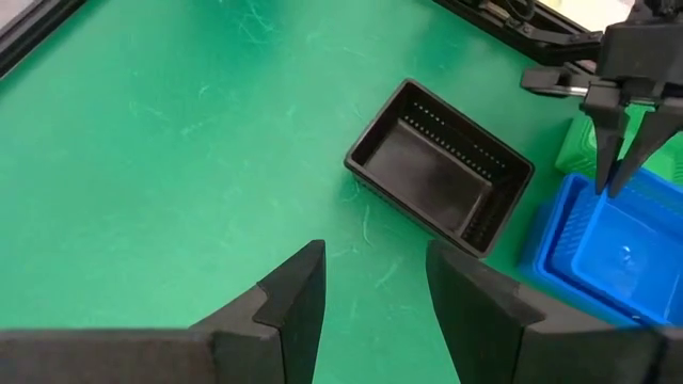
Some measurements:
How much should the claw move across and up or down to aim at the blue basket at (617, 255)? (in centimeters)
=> right by 29.1 centimetres and down by 13.7 centimetres
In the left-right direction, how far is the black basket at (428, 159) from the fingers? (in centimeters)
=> right by 8.2 centimetres
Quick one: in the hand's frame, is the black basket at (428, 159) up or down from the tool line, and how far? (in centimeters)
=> down by 3.8 centimetres
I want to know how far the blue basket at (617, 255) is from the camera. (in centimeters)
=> 37.9 centimetres
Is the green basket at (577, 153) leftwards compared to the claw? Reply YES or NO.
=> NO
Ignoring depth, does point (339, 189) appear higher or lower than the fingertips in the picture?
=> higher
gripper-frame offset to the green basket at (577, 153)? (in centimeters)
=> right by 23.7 centimetres, down by 2.7 centimetres and forward by 26.2 centimetres
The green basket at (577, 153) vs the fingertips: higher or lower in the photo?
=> higher
